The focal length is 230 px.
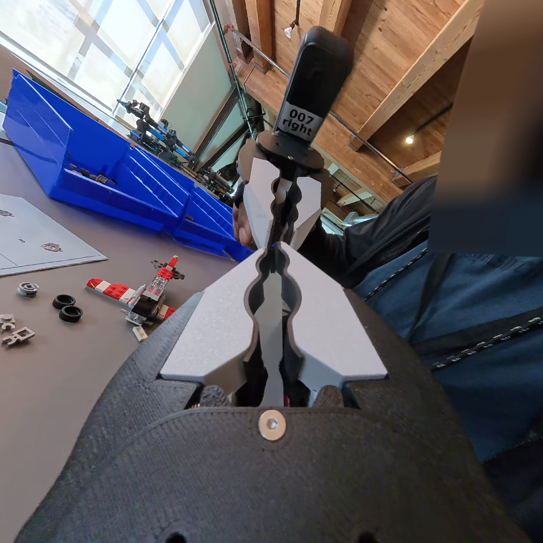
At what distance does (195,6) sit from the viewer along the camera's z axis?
319.3 cm

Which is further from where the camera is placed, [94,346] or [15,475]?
[94,346]

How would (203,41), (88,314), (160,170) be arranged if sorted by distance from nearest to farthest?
(88,314)
(160,170)
(203,41)

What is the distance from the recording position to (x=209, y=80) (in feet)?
14.219

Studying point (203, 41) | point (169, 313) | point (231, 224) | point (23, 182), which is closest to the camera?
point (169, 313)

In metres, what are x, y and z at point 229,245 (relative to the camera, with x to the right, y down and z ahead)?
(-0.124, -0.076, 0.669)

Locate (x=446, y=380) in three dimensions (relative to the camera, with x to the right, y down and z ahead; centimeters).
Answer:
(15.0, 9.3, 19.6)

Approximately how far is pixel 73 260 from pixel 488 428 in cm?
41.0

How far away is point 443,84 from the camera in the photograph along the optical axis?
2.750 metres

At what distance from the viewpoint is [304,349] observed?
0.233 ft

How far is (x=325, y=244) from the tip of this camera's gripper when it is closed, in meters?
0.275

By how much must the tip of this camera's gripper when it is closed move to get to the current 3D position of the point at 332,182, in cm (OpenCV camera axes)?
(5.9, -7.1, 7.1)

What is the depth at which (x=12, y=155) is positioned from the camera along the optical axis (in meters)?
0.363

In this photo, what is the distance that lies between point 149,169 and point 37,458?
57.3cm

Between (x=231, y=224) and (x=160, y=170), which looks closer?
(x=160, y=170)

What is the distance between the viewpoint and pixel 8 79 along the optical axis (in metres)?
1.995

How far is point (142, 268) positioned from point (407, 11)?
12.144 feet

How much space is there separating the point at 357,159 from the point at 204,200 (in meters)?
5.048

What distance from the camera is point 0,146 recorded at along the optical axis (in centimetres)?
36.1

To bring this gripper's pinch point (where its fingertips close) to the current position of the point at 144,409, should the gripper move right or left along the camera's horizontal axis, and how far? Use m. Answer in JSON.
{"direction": "left", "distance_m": 0.032}

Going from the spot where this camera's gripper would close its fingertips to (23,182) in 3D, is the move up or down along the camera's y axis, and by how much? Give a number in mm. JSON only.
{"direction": "up", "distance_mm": 109}

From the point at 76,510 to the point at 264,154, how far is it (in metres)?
0.232

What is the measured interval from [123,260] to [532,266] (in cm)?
44.1

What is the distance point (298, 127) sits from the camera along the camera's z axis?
0.234m

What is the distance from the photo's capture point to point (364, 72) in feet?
10.938

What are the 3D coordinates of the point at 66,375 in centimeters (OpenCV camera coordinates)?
(-14.0, 7.1, 15.5)

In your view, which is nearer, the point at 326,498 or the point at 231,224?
the point at 326,498
